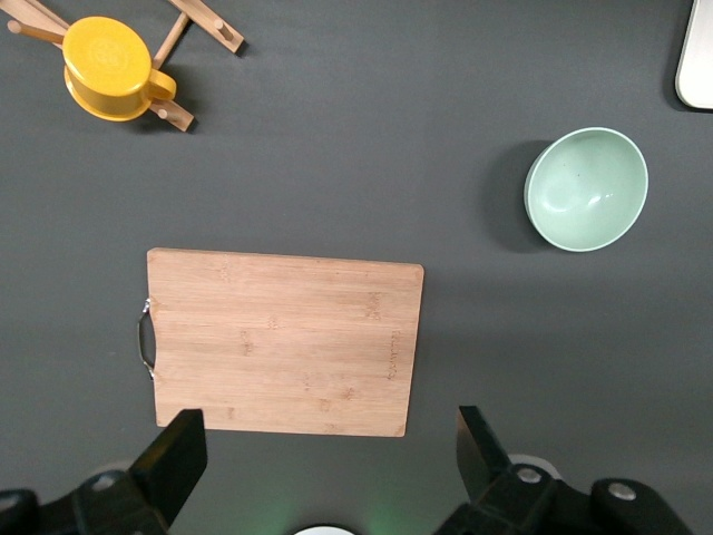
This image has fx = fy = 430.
**Question:** To move the green bowl at x=587, y=183 farther from the middle of the picture, which way would it have to go, left or right?
(a) right
(b) left
**Answer:** a

**Question:** Turning the photo upside down by flipping it top to bottom, on which side would the green bowl at x=587, y=183 appear, right or left?
(a) left
(b) right
**Answer:** b

